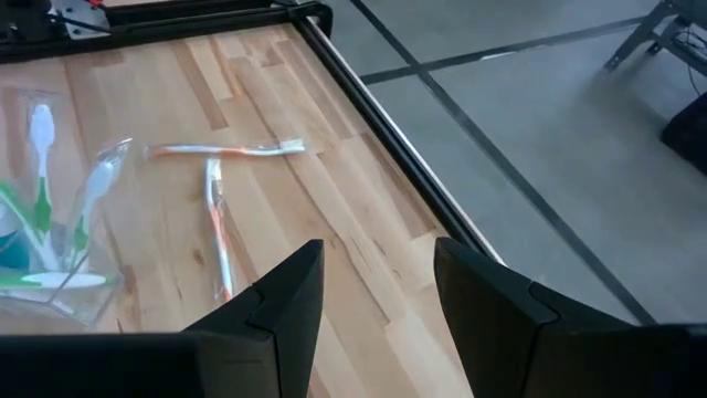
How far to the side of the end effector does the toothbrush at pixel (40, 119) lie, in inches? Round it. 9 inches to the left
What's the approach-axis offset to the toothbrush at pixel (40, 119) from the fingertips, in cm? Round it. About 16 centimeters
